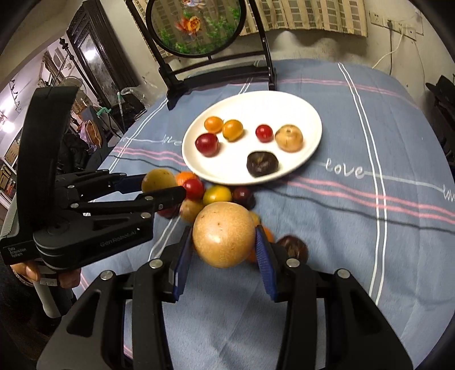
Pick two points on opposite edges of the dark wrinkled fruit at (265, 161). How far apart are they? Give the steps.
Real size ≈ 4.5 cm
Endpoints: (246, 166), (277, 159)
Size in pixels = √((277 − 246)² + (166 − 159)²) = 32 px
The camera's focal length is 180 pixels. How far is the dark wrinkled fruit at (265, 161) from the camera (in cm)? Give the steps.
Distance from the camera = focal length × real size / size in pixels = 180 × 4.5 / 32 = 25.3 cm
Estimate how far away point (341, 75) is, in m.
0.336
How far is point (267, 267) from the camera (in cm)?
8.0
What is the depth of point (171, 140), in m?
0.385
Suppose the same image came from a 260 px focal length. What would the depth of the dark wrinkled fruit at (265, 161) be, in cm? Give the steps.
Distance from the camera = focal length × real size / size in pixels = 260 × 4.5 / 32 = 36.6 cm
